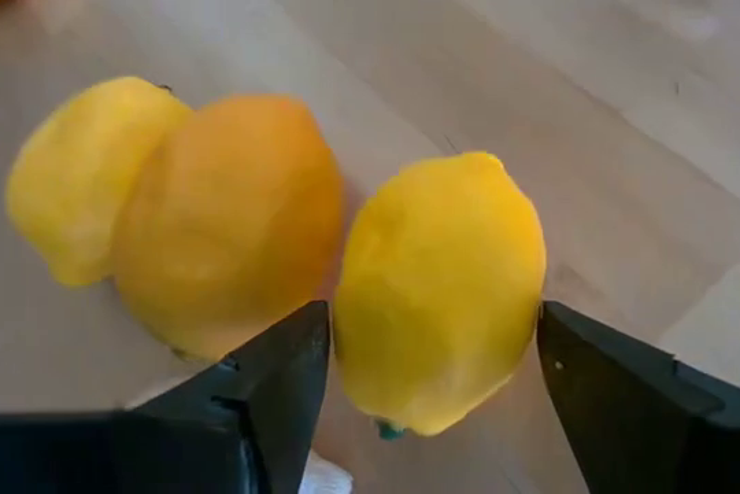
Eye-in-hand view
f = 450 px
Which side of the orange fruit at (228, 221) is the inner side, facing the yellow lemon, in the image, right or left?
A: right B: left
A
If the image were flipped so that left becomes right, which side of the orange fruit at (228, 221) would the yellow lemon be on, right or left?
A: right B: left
B
